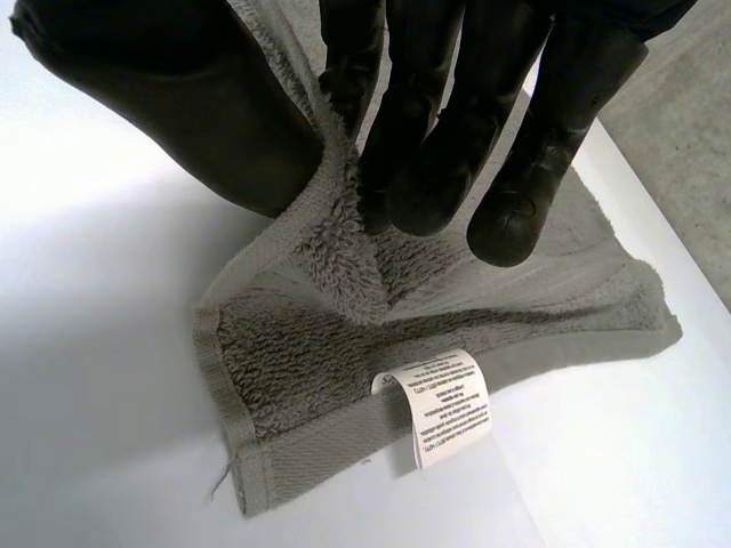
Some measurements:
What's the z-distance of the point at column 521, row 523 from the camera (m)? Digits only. 0.182
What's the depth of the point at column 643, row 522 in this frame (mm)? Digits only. 227
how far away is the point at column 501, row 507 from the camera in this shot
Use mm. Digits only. 181
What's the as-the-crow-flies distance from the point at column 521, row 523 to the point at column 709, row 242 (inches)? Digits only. 22.2
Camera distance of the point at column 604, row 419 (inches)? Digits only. 9.9
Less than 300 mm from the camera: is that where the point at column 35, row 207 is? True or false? True.
